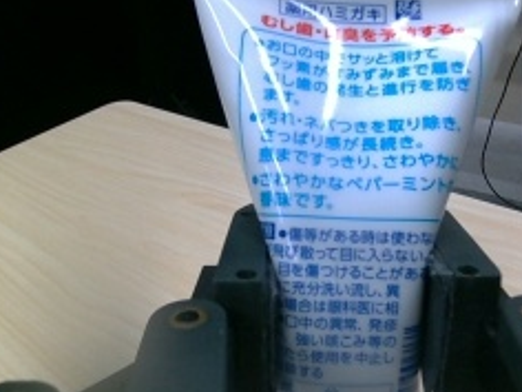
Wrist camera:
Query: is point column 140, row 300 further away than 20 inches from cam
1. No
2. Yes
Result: 1.
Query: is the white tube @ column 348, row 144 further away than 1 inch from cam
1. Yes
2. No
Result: 1.
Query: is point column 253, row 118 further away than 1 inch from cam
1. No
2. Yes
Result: 2.
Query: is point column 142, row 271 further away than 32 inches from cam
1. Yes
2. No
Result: 2.
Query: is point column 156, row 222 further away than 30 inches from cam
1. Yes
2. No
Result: 2.
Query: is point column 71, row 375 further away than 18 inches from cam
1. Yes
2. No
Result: 2.
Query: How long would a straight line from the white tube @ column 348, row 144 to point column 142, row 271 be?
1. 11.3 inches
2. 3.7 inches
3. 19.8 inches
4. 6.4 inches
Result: 1.
